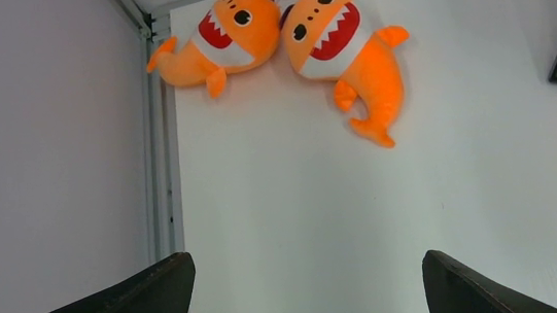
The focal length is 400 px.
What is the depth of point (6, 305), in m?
0.358
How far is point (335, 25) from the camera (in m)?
0.502
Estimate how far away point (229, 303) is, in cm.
52.8
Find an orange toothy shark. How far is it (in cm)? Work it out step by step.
Position in the image: (329, 42)
Opposite edges: (300, 0), (402, 102)
Apparent size = √((402 − 300)² + (102 − 0)²) = 144 px
Real size ≈ 18.9 cm
Depth = focal length × real size / apparent size = 400 × 18.9 / 144 = 52.5 cm
